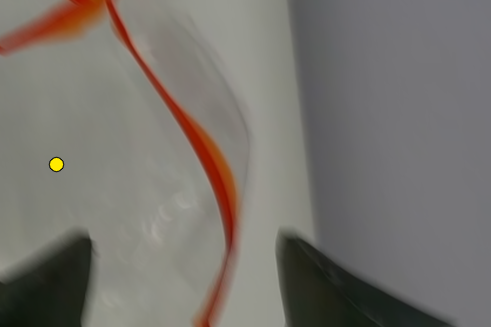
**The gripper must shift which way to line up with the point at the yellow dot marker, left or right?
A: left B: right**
A

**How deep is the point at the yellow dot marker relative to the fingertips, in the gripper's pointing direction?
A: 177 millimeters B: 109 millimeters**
B

